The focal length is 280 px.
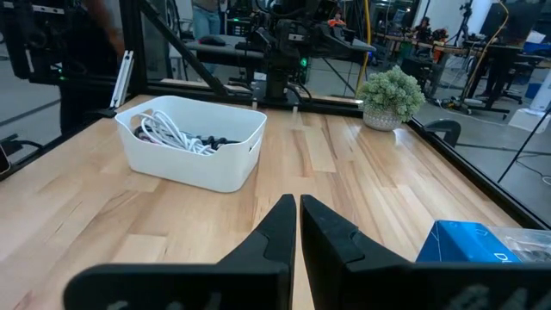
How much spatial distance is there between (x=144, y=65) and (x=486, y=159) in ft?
10.862

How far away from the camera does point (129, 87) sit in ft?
2.352

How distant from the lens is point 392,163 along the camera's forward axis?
53.9 centimetres

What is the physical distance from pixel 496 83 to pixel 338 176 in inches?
199.45

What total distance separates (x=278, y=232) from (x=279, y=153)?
45.2cm

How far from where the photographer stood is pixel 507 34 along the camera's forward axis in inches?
157.03

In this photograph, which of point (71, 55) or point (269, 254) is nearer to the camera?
point (269, 254)

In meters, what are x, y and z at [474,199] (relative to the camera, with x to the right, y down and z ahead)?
(0.331, 0.071, 0.453)

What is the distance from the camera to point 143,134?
1.387 feet

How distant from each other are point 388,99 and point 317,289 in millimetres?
612

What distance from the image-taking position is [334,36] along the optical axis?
527mm

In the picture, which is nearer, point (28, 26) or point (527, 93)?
point (28, 26)

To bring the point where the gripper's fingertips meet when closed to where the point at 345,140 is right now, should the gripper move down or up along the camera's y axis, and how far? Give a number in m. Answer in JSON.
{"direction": "up", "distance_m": 0.052}

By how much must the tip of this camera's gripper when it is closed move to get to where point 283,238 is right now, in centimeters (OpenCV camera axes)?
(-0.8, 0.2, -4.0)

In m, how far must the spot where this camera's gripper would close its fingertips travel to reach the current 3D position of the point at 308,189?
0.327

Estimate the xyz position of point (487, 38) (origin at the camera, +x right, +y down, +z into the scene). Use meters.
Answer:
(3.204, -1.760, 4.115)

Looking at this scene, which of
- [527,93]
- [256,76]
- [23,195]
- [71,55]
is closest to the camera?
[23,195]

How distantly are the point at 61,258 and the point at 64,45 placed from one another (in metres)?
0.661

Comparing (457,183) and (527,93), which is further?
(527,93)

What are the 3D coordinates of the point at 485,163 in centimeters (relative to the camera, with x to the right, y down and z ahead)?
(212.2, 7.1, 274.9)

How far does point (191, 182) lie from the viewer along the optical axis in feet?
1.309

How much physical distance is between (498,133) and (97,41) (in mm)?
4388

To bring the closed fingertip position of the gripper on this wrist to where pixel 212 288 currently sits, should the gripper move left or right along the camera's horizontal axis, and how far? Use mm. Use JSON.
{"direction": "left", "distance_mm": 18}

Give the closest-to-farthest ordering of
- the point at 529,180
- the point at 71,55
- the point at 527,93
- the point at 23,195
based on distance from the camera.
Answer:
the point at 23,195, the point at 71,55, the point at 529,180, the point at 527,93

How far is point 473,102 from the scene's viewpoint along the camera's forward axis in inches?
171.67

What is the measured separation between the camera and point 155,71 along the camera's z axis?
0.788m

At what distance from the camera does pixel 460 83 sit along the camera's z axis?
4.572m
